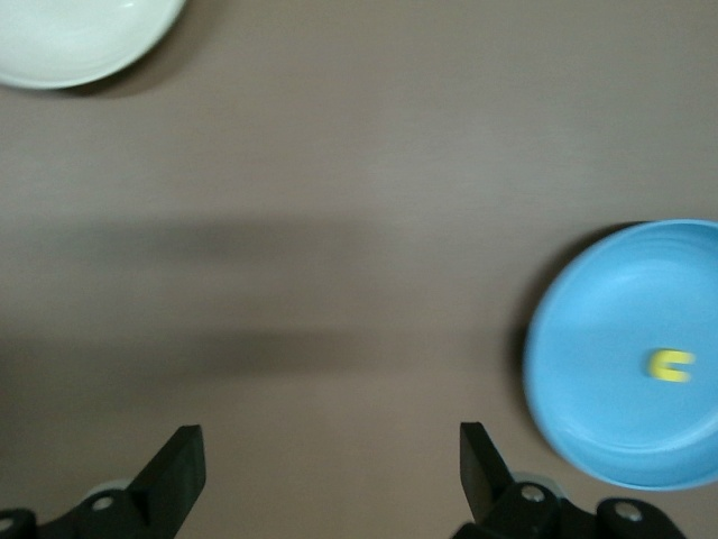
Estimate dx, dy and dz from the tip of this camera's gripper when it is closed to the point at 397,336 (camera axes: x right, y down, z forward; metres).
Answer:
(0.037, -0.012, 0.156)

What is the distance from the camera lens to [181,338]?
316mm

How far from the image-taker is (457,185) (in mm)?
306

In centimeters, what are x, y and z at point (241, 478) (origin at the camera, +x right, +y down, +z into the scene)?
(-9.2, 16.0, 33.3)

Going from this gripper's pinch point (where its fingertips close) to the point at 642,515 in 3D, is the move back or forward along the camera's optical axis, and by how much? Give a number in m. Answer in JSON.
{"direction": "back", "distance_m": 0.072}

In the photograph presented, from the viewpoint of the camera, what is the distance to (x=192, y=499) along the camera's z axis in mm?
139

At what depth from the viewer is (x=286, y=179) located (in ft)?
0.991

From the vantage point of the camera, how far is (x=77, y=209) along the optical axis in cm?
30.2

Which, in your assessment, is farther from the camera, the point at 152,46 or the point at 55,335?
the point at 55,335

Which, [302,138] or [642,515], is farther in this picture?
[302,138]

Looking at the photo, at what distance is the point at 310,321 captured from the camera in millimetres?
317

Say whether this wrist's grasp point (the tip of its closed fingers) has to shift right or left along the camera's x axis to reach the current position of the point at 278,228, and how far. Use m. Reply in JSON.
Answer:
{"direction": "left", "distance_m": 0.048}

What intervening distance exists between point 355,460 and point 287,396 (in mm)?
72

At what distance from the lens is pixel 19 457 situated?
1.073 feet

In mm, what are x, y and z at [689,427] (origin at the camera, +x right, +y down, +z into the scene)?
(248, 118, 325)

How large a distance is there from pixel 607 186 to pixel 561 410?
0.166 meters

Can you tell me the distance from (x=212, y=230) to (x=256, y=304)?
0.061 meters

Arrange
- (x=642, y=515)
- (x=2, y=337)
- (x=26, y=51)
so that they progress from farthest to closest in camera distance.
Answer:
(x=2, y=337) → (x=26, y=51) → (x=642, y=515)

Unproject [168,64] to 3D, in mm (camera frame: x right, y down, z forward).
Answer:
(-130, -139, 290)

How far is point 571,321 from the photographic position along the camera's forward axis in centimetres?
31.4

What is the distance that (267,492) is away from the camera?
0.334 metres

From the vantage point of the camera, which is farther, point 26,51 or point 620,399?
point 620,399

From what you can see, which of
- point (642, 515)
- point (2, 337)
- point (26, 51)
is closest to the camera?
point (642, 515)

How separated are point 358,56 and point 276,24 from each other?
0.192 ft

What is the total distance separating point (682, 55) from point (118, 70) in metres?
0.374

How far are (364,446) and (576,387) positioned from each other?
0.165 m

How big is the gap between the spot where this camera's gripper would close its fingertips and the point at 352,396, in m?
0.165
